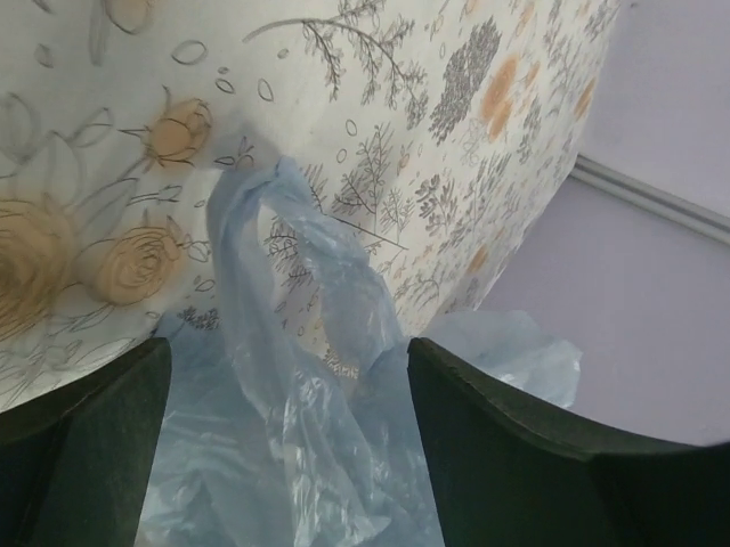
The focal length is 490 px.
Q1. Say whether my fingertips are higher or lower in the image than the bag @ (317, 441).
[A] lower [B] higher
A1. B

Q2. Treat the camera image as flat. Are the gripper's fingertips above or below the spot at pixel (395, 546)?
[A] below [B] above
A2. B

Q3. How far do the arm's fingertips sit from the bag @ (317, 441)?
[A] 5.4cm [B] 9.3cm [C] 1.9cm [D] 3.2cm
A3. D

